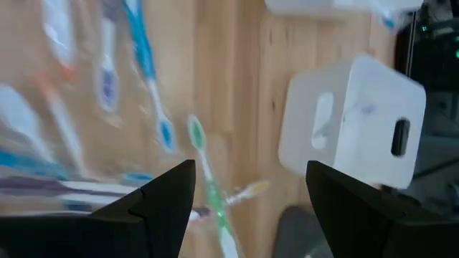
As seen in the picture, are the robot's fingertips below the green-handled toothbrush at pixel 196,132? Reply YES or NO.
YES.
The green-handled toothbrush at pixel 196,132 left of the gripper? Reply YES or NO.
YES
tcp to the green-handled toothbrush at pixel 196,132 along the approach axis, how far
I'd say 11.3 centimetres.
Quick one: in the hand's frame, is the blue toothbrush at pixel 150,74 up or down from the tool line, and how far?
The up/down move of the end effector in its own frame that lines it up with the blue toothbrush at pixel 150,74 is 3.2 centimetres up.
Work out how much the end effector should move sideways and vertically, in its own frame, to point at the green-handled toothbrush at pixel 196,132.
It's 4.2 centimetres to the left and 2.5 centimetres down.
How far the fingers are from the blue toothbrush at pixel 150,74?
About 12.9 centimetres straight-line.
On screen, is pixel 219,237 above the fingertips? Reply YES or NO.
NO.
